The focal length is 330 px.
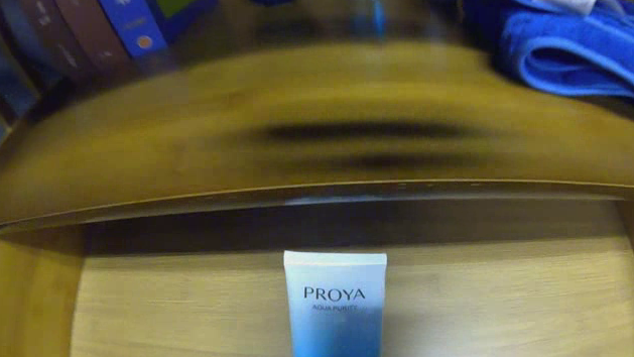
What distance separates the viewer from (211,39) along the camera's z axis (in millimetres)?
227

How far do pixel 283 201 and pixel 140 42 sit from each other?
245 millimetres

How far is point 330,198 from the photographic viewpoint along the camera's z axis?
11.1 centimetres

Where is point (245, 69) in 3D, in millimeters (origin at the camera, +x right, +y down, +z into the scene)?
(-41, -74, 177)

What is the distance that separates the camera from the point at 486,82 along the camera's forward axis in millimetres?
141

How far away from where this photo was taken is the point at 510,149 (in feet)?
0.361

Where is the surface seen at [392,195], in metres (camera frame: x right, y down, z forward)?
(0.025, 0.006, 0.109)

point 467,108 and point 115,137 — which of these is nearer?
point 467,108

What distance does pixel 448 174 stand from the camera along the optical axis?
106mm

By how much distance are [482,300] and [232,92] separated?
190mm

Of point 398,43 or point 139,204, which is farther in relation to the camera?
point 398,43

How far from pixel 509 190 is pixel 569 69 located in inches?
3.66

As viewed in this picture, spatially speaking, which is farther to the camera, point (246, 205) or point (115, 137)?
point (115, 137)

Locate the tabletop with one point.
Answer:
(253, 140)

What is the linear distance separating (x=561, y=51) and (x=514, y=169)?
8.6 centimetres

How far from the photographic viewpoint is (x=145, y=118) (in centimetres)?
16.3

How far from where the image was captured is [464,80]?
143 mm

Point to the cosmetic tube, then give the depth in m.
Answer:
(336, 352), 0.099 m

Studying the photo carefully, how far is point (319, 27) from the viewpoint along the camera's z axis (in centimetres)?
20.8
